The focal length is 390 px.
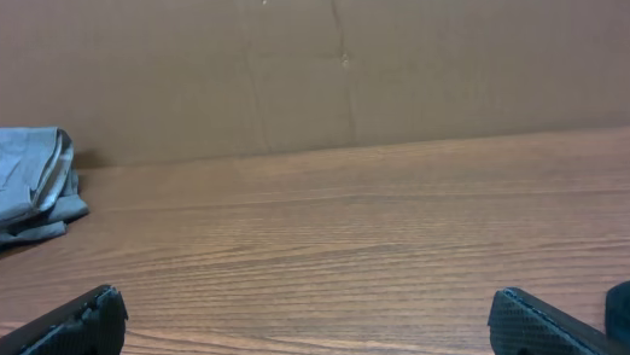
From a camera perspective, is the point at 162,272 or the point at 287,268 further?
the point at 162,272

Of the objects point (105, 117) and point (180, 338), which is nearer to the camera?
point (180, 338)

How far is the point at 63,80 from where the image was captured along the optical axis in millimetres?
679

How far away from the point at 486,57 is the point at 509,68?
0.118ft

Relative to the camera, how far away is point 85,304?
79 mm

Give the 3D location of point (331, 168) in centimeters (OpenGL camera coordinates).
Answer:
(2.4, 1.4, -58.6)

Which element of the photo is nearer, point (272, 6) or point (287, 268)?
point (287, 268)

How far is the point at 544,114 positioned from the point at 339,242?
0.377 meters

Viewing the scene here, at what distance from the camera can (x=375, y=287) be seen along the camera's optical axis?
0.357 m

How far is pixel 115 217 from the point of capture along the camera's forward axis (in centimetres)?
56.5

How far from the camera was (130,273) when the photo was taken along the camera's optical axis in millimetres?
438

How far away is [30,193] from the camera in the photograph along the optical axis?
51.7cm

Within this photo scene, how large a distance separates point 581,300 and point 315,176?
1.137 feet

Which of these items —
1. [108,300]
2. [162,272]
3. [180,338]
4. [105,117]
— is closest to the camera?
[108,300]

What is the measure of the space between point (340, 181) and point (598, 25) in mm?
391

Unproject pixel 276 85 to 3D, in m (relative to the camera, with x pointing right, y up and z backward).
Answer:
(-0.061, 0.147, -0.619)

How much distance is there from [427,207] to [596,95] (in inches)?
12.37

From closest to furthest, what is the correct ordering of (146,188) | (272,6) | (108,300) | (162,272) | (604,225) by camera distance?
(108,300), (604,225), (162,272), (272,6), (146,188)

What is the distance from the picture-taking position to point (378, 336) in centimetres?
31.1

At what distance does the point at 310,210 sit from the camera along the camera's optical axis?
0.492 meters

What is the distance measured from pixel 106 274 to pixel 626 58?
0.707 meters

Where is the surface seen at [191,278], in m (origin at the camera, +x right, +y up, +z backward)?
(-0.130, -0.106, -0.413)

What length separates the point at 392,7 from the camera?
0.537 metres
